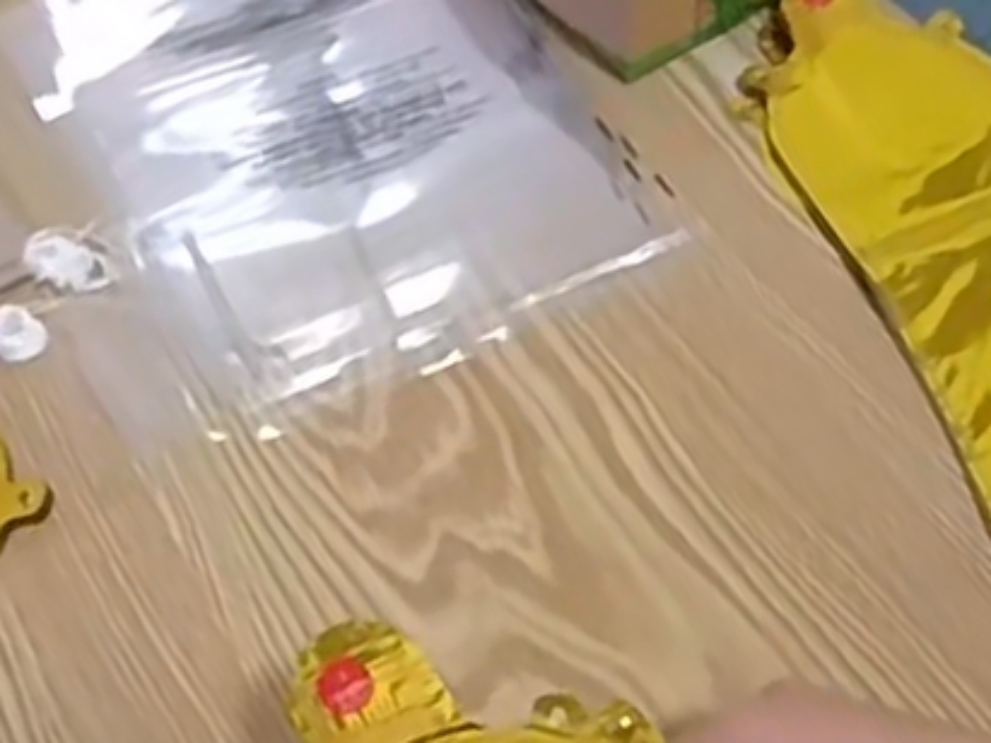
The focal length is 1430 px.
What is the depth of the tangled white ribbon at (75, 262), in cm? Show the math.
Edge pixels: (22, 263), (113, 263)
Actual span ≈ 3.7 cm
Apparent span = 113 - 22 = 91 px
Depth = focal length * actual span / apparent span = 1430 * 3.7 / 91 = 58.1 cm
